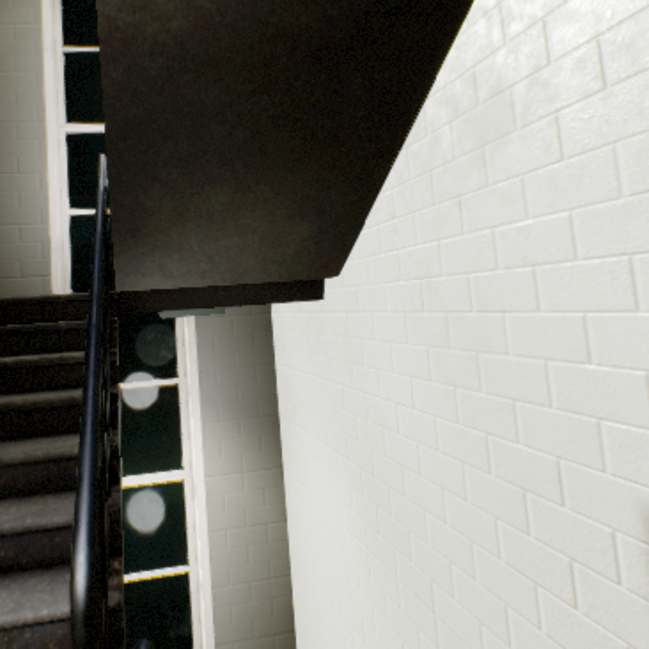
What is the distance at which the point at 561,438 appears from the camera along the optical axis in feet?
7.19

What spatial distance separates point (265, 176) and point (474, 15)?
1.19 m

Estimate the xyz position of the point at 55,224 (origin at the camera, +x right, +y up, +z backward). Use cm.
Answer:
(-256, 95, -498)

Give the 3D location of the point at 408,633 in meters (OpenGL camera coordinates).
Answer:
(0.41, -1.66, -3.52)

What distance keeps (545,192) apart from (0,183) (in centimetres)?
476

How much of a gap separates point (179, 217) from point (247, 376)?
9.55 feet

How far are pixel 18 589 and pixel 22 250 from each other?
3.83 meters

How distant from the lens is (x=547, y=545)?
234cm

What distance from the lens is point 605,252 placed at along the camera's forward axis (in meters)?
1.89

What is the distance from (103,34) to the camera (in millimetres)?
1922

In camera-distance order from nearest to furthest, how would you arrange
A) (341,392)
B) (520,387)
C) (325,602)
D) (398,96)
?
(520,387)
(398,96)
(341,392)
(325,602)

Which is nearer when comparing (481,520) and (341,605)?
(481,520)

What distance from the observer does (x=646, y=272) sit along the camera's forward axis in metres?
1.77

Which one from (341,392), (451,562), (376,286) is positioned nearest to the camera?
(451,562)

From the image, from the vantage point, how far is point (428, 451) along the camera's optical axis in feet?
10.1

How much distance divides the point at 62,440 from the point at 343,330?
2025 mm

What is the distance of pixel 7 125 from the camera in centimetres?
481

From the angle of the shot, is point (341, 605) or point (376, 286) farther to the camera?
point (341, 605)

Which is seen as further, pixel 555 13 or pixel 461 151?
pixel 461 151

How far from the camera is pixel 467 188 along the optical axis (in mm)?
2485

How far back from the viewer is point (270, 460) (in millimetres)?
5783

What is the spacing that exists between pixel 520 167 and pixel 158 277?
2.18 m

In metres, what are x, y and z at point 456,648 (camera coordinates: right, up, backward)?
(0.57, -1.47, -3.04)
